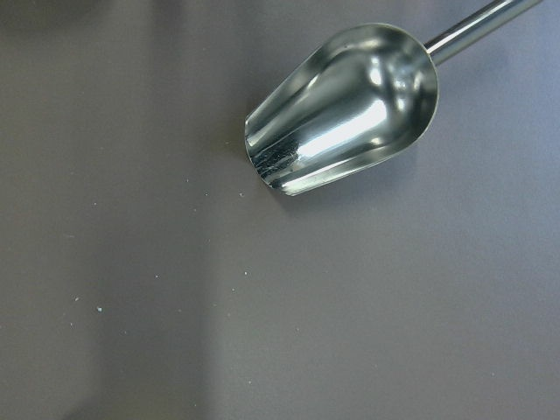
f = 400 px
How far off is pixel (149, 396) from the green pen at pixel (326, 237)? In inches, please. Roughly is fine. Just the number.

Not in this picture

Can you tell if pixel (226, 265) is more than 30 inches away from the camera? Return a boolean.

False

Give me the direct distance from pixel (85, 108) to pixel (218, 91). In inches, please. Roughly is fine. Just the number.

4

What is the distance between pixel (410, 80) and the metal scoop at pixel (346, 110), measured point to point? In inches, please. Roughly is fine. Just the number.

2

